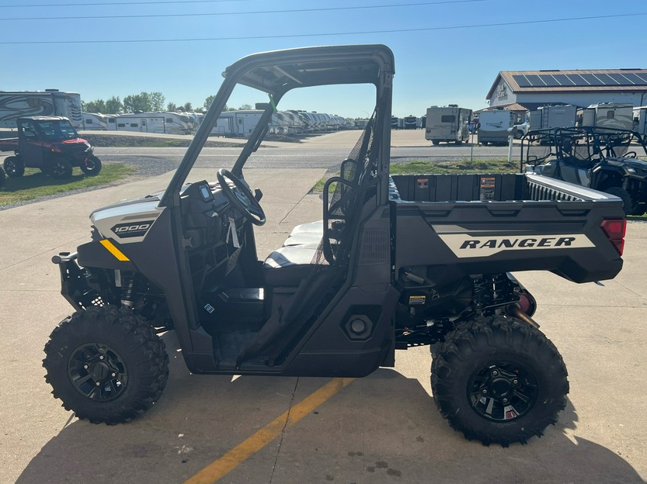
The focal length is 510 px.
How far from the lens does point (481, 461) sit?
289cm

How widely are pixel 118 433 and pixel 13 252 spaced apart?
5432 mm

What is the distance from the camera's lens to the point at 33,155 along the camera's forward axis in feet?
55.4

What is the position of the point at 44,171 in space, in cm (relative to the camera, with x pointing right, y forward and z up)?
(-922, 1708, 235)

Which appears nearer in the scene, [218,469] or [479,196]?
[218,469]

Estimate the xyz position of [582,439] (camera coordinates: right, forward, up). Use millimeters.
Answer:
(1547, 3056, -1178)

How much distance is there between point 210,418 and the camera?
3324mm

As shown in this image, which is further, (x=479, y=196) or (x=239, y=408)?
(x=479, y=196)

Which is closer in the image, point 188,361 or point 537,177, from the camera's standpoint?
point 188,361

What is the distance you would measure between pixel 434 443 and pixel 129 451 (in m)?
1.78

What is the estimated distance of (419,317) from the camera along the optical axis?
324 cm

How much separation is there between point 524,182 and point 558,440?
221cm

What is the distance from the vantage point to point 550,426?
10.5ft

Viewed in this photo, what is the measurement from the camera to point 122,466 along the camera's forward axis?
2.86 m

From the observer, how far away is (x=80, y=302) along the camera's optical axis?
3.54m

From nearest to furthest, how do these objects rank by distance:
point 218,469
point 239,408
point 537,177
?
point 218,469
point 239,408
point 537,177

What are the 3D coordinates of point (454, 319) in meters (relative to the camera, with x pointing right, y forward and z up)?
(0.86, 3.35, -0.51)

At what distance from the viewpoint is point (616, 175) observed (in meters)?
9.84

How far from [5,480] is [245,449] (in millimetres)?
1262

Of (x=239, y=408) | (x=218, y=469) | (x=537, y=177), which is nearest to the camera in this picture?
(x=218, y=469)

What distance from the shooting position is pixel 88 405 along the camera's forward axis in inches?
126

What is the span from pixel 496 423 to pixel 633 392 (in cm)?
125

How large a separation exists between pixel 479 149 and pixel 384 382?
85.8ft
